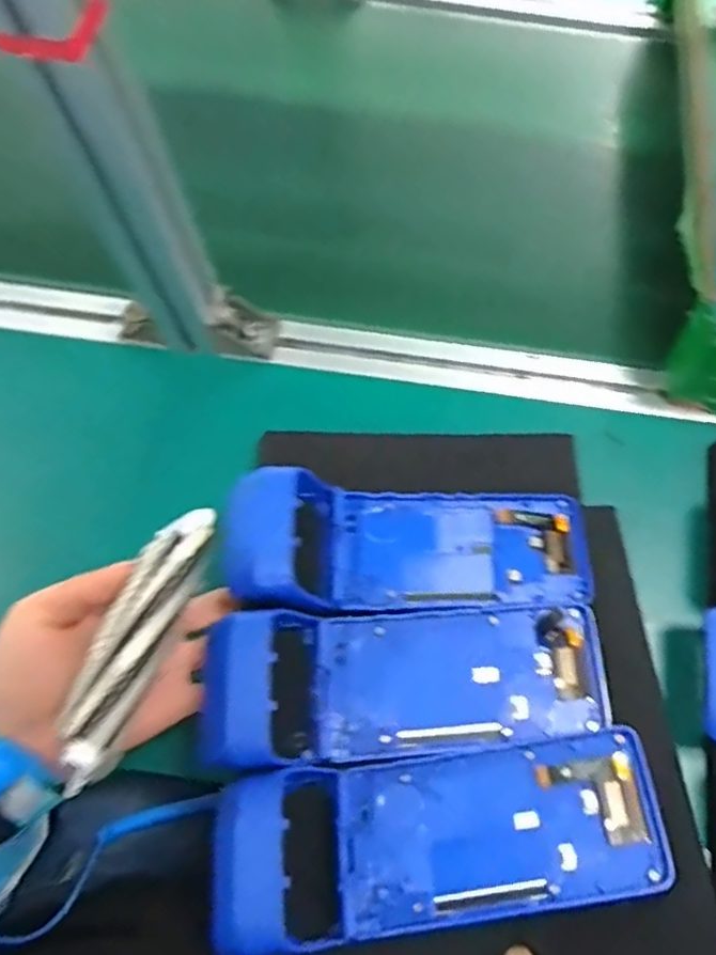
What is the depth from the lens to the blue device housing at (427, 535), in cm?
45.4
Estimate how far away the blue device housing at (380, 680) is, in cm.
41.3
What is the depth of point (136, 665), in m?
0.307
